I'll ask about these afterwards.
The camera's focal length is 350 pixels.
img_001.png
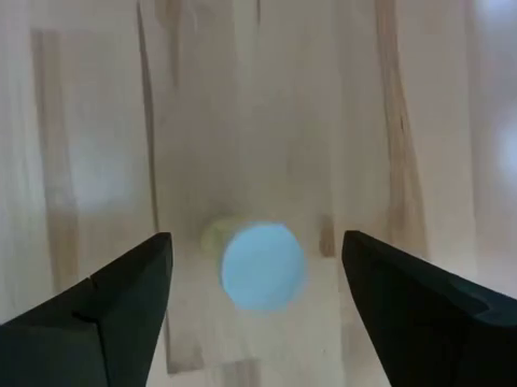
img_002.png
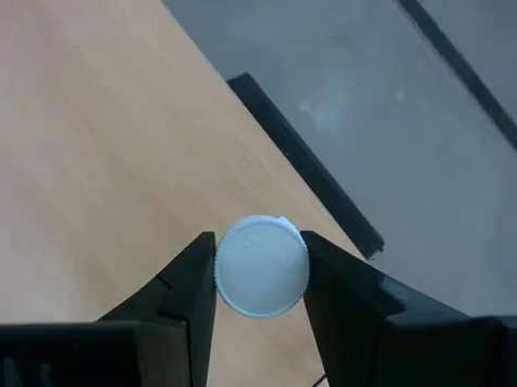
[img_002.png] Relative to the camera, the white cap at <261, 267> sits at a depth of ninety-two millimetres.
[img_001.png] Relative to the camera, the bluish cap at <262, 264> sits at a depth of one hundred five millimetres.
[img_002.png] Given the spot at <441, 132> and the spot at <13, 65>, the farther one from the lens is the spot at <441, 132>.
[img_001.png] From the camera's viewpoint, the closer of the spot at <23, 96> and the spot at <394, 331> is the spot at <394, 331>.
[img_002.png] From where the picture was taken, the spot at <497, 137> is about one thousand three hundred seventy-five millimetres away.
